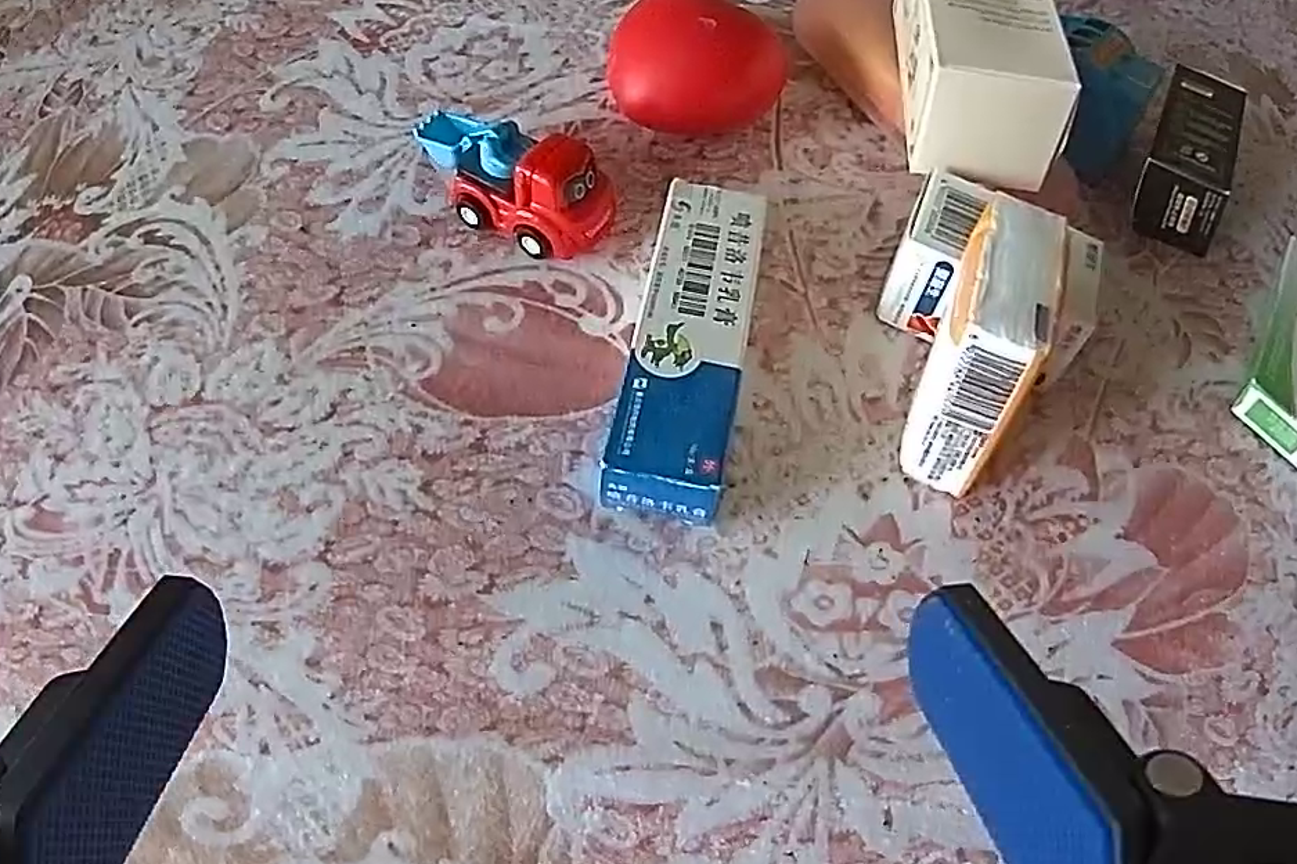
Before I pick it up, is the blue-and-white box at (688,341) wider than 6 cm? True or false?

False

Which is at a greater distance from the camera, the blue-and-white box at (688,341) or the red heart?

The red heart

